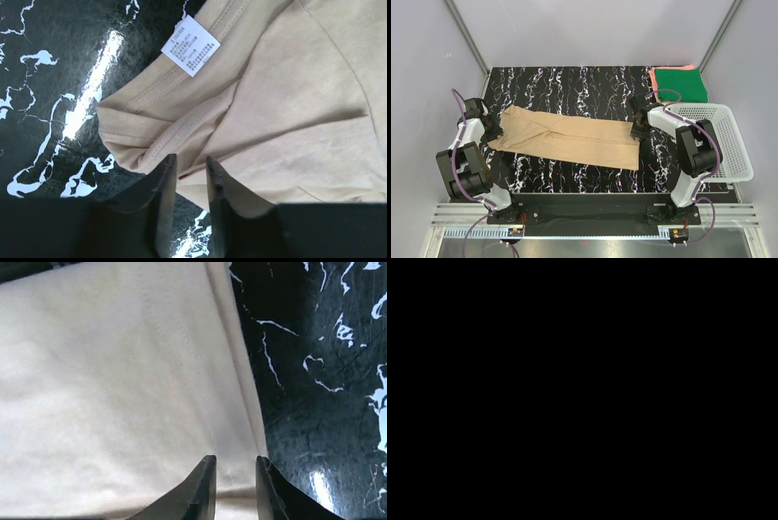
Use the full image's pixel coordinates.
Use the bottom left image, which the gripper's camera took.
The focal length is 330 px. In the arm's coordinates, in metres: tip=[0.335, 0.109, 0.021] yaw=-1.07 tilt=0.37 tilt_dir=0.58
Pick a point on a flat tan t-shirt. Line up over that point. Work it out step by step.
Flat tan t-shirt: pixel (94, 385)
Going straight down, the gripper lands at: (235, 453)
Error right in the image ≈ -0.061 m
Error up in the image ≈ 0.037 m
Image right, in the arm's axes = (cos(yaw), sin(yaw)) = (cos(-1.07), sin(-1.07)) = (0.480, -0.877)
Image up, in the arm's axes = (-sin(yaw), cos(yaw)) = (0.877, 0.480)
Move = error right · image right + error up · image up = -0.061 · (0.480, -0.877) + 0.037 · (0.877, 0.480) = (0.003, 0.071) m
New position = tip + move = (0.335, 0.109) + (0.003, 0.071) = (0.338, 0.180) m
Distance to move = √(0.003² + 0.071²) = 0.071 m
Already lined up (within 0.02 m)? 0.071 ≥ 0.02, so no
